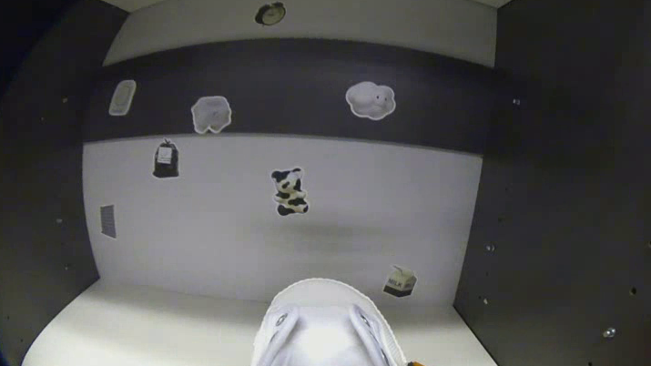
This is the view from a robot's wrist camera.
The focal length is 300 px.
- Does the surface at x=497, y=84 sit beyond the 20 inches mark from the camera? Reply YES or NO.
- NO
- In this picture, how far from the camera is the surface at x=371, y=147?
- about 11.7 inches
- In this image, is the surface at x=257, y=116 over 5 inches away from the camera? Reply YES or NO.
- YES
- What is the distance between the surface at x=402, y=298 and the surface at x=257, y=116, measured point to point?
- about 11.7 inches
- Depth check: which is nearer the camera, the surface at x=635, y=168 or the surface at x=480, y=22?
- the surface at x=635, y=168
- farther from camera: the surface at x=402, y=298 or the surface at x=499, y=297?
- the surface at x=402, y=298
